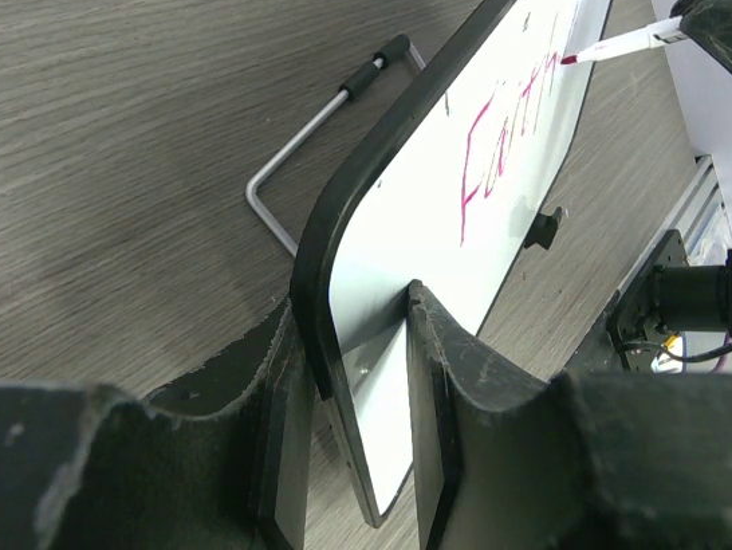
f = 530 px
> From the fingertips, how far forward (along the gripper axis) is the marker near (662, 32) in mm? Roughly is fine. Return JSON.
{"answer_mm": 117}
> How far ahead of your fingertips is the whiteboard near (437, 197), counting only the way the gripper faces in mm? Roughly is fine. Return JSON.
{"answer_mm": 13}
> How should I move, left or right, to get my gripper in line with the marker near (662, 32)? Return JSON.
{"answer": "right"}
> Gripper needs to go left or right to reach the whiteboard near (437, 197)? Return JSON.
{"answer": "right"}
